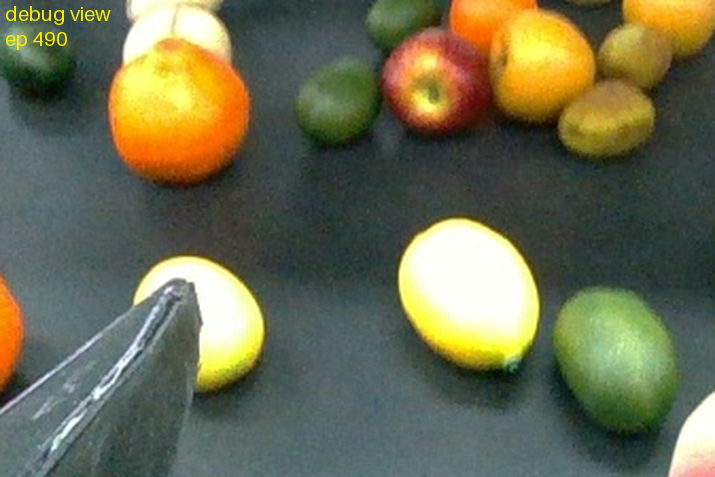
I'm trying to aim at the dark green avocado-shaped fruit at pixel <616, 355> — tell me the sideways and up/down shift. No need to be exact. 7cm to the right and 24cm down, roughly.
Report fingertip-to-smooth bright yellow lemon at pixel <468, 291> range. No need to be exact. Roughly 35cm.
